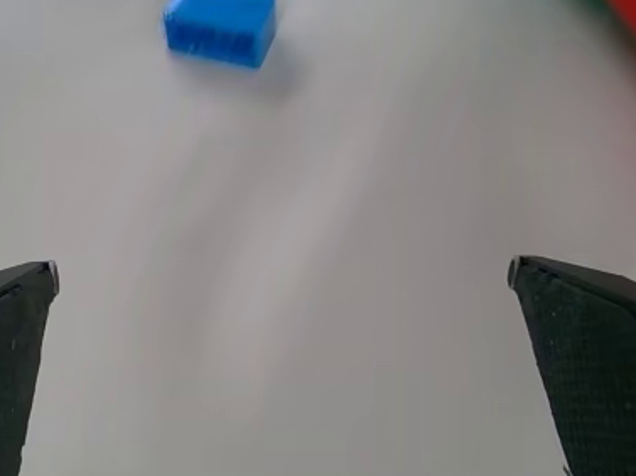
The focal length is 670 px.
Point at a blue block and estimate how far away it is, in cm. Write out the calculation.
Pixel: (221, 24)
Opposite edges: (164, 11), (273, 33)
Size in the image = sqrt((273 - 164)^2 + (33 - 11)^2) = 111 px
Real size ≈ 3.6 cm
Distance = focal length * real size / size in the image = 670 * 3.6 / 111 = 21.7 cm
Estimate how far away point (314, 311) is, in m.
0.172
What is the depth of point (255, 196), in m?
0.194
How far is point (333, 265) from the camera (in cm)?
17.9
